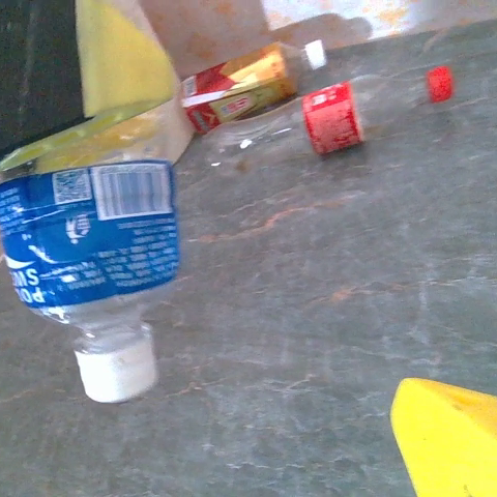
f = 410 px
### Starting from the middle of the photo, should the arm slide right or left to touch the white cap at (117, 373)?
left

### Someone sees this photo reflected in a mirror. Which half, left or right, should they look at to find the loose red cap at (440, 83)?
left

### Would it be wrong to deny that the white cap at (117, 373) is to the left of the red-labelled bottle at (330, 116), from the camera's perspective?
yes

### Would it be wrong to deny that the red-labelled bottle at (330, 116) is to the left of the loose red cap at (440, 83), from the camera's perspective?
yes

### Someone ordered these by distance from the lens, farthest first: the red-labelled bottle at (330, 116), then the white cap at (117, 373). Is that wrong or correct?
correct

